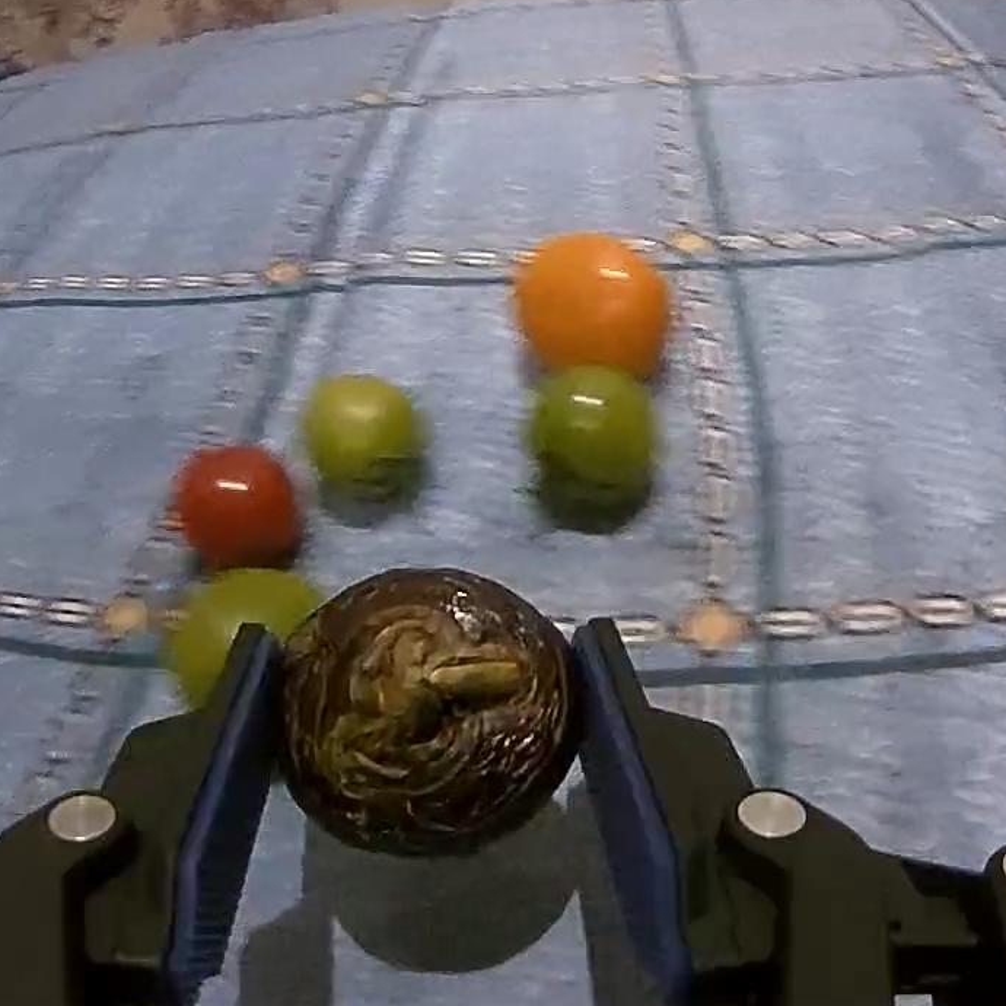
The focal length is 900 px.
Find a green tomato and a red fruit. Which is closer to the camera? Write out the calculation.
Green tomato: at (252, 597), depth ≈ 15.5 cm
Red fruit: at (235, 497), depth ≈ 18.6 cm
Compare the depths: 15.5 < 18.6
Closer: green tomato
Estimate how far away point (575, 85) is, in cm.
35.5
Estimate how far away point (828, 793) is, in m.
0.134
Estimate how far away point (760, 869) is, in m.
0.068
